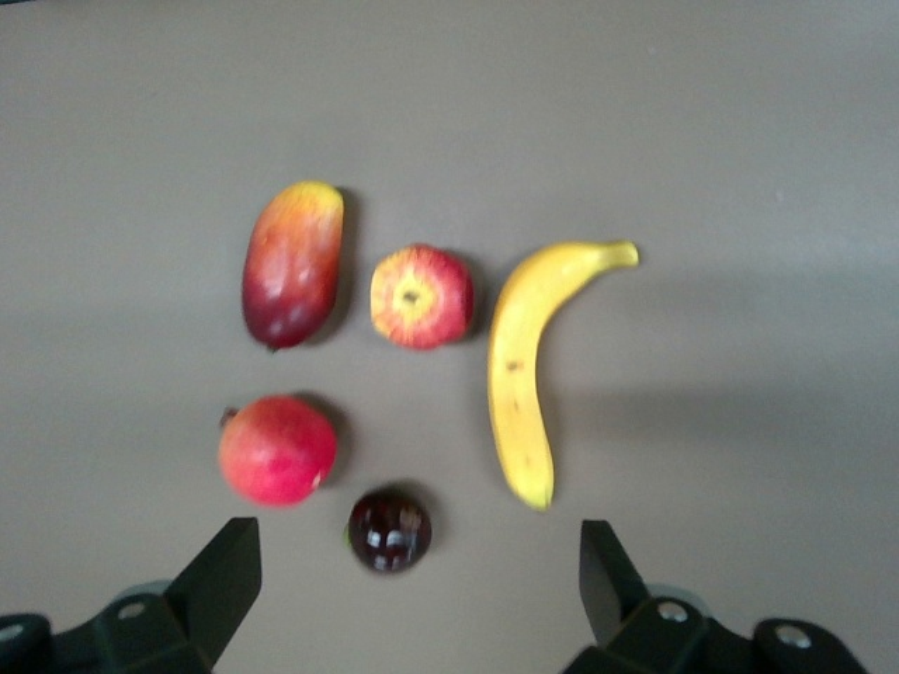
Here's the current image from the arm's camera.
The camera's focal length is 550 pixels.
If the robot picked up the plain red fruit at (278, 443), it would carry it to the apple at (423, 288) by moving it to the right in the frame.
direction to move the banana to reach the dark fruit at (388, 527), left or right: left
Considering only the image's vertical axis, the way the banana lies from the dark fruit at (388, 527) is up.
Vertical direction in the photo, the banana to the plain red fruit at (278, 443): down.
